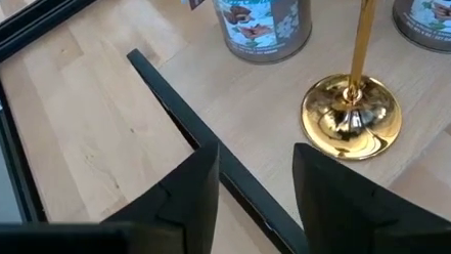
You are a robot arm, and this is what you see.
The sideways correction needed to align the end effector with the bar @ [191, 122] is 3.5 cm left.
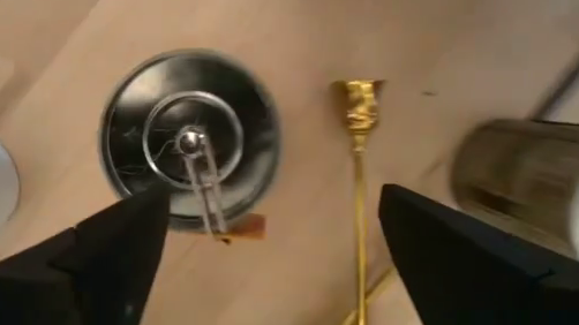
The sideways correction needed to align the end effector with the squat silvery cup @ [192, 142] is 2.9 cm left.
